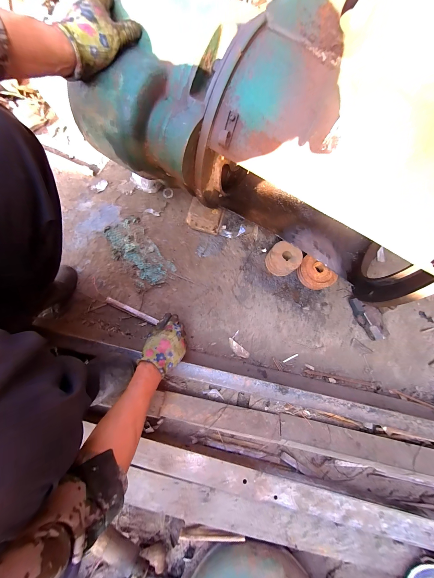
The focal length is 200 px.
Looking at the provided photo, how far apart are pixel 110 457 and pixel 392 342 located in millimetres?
769

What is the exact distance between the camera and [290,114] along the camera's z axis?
0.33m

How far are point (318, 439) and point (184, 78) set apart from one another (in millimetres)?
853

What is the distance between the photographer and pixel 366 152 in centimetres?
32.2

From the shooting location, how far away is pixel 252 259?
0.66 metres

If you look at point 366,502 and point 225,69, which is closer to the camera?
point 225,69

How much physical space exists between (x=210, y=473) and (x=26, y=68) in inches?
33.47

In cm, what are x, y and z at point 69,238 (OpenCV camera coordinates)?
(-49.3, -17.0, 66.8)

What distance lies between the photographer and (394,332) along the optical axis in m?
0.62

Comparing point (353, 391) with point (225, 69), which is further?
point (353, 391)

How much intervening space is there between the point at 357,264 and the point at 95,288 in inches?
32.57

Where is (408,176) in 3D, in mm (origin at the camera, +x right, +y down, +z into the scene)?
(309, -182, 324)

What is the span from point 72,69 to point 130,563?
951 mm

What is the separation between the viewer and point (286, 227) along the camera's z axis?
0.64 meters

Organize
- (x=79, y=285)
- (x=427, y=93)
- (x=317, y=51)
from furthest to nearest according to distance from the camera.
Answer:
1. (x=79, y=285)
2. (x=317, y=51)
3. (x=427, y=93)

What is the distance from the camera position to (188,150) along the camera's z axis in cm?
38.6

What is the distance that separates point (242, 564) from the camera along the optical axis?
448 millimetres

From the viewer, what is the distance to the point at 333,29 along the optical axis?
310mm

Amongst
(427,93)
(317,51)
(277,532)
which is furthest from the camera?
(277,532)

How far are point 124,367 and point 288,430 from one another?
17.86 inches

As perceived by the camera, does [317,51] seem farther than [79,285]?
No

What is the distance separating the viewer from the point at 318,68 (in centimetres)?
31.9

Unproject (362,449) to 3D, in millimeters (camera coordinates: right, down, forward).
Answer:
(377, 414, 518)
